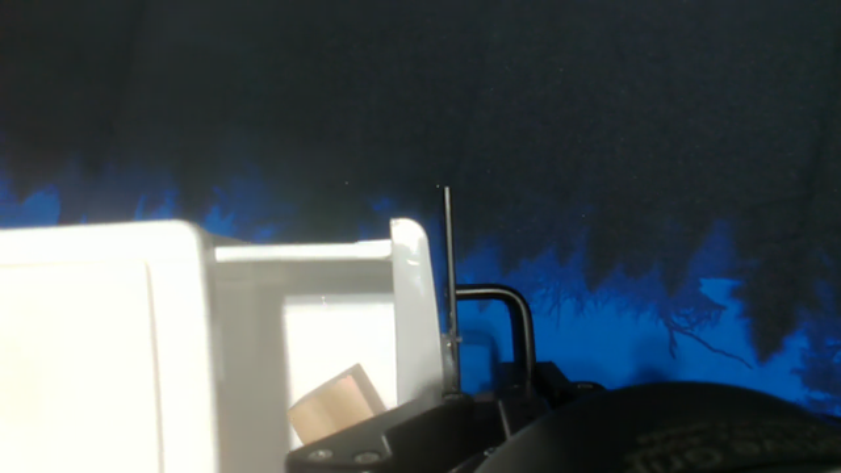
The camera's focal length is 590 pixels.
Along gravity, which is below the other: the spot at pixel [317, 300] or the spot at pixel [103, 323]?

The spot at pixel [317, 300]

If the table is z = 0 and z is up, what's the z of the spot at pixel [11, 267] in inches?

Roughly 7.6 inches

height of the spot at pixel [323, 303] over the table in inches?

Roughly 2.4 inches

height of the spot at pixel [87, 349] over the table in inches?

Roughly 7.6 inches

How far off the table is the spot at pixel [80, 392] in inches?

Roughly 7.5 inches

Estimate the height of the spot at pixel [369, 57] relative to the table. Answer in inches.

Roughly 0.0 inches

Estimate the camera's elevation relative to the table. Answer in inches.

Roughly 14.5 inches

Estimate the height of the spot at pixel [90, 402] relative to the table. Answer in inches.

Roughly 7.5 inches

